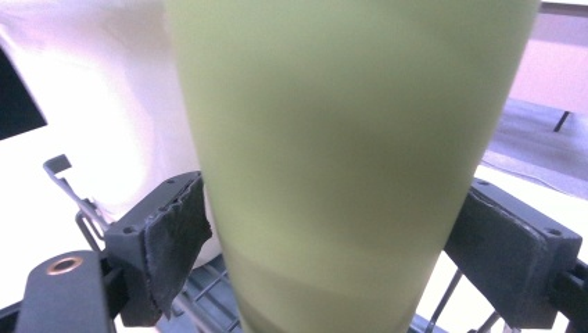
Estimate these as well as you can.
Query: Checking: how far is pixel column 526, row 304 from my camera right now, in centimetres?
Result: 6.9 cm
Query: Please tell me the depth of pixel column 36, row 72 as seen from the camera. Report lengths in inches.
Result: 4.1 in
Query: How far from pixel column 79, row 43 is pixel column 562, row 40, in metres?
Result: 1.506 m
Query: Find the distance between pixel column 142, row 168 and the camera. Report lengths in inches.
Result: 5.2 in
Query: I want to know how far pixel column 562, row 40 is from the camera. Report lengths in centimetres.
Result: 109.4 cm
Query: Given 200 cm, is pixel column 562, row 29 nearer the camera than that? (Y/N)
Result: Y
